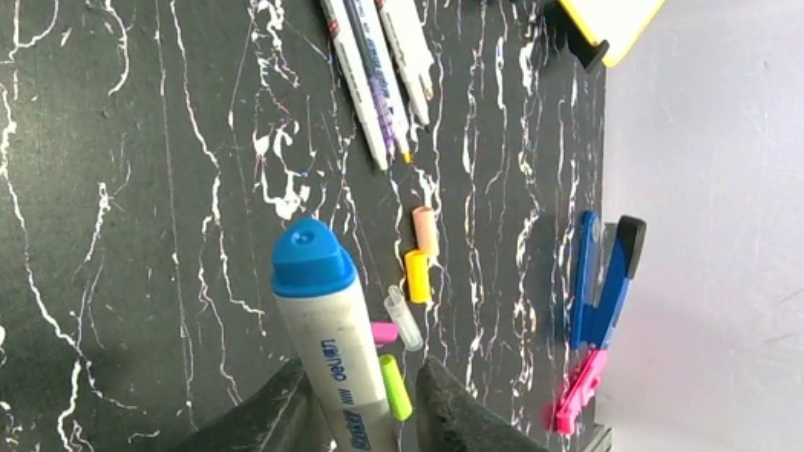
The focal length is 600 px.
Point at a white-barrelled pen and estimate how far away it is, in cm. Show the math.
Pixel: (337, 386)
Edge pixels: (314, 388), (380, 368)
Size in the image = √((380 - 314)² + (388 - 368)²) = 69 px
Actual size ≈ 1.3 cm
Distance = focal length × actual size / size in the image = 600 × 1.3 / 69 = 11.3 cm
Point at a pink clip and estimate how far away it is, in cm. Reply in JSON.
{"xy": [576, 391], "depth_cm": 64.8}
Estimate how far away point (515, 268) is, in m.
0.51
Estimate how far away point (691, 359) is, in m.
0.71
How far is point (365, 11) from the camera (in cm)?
29.8
